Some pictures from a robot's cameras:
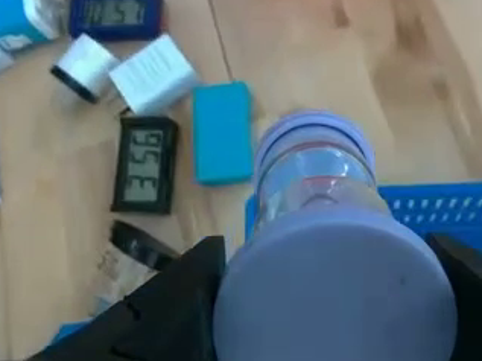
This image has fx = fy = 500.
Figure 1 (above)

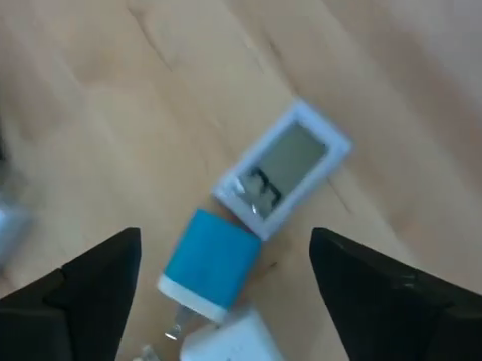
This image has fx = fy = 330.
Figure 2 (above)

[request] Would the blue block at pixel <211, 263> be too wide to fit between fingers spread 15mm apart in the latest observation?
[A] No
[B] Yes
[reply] [B] Yes
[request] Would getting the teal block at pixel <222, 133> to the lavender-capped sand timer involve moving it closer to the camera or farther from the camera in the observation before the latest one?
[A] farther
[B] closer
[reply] [B] closer
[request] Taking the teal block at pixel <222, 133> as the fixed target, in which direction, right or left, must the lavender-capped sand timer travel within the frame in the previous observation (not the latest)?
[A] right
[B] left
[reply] [B] left
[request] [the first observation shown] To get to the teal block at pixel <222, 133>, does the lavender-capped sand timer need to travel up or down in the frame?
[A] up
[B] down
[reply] [A] up
